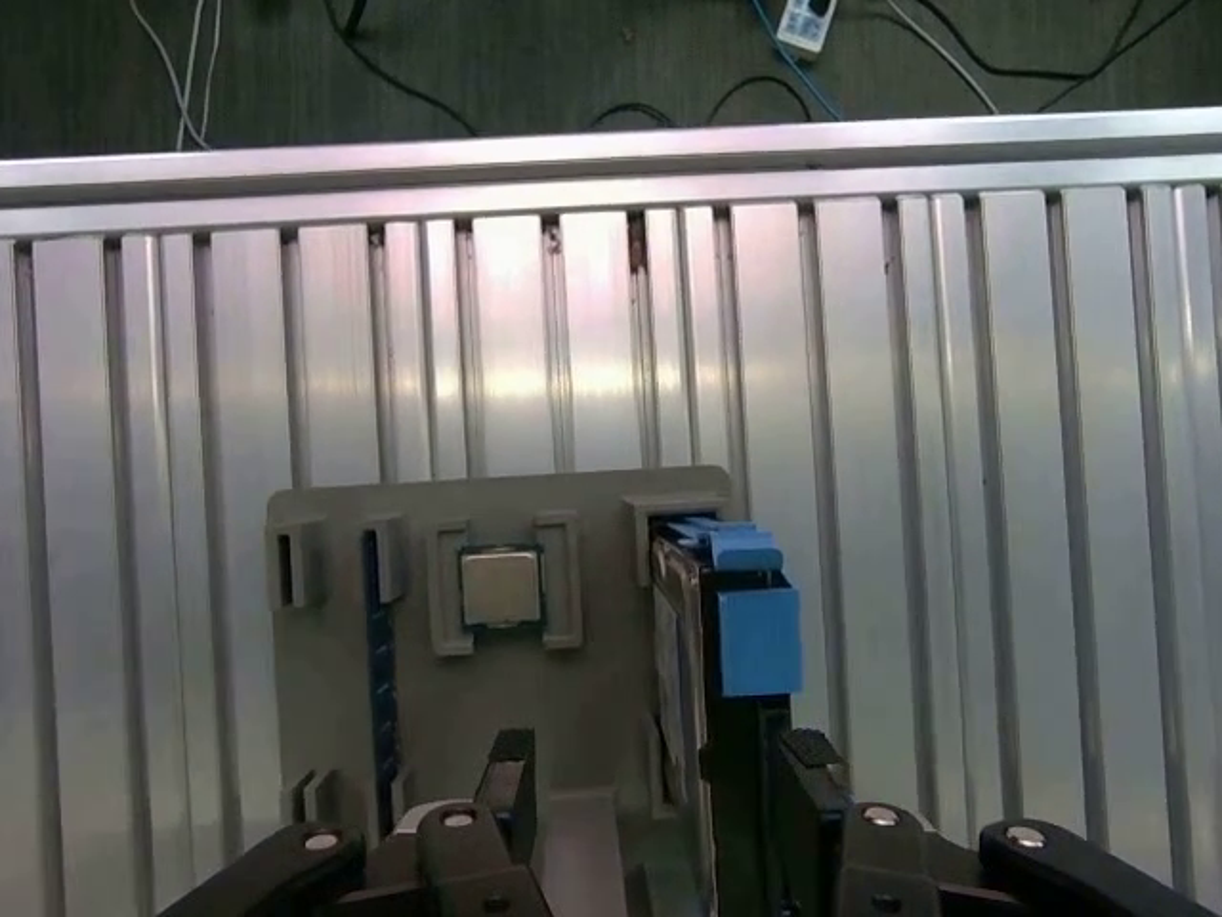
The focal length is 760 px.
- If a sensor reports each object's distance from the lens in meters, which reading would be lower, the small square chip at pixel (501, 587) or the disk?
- The disk
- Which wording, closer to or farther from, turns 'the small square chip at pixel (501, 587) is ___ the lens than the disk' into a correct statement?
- Farther from
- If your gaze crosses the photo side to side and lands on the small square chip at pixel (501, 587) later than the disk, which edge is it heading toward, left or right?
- Left
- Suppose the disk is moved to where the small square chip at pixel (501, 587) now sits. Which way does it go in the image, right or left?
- Left
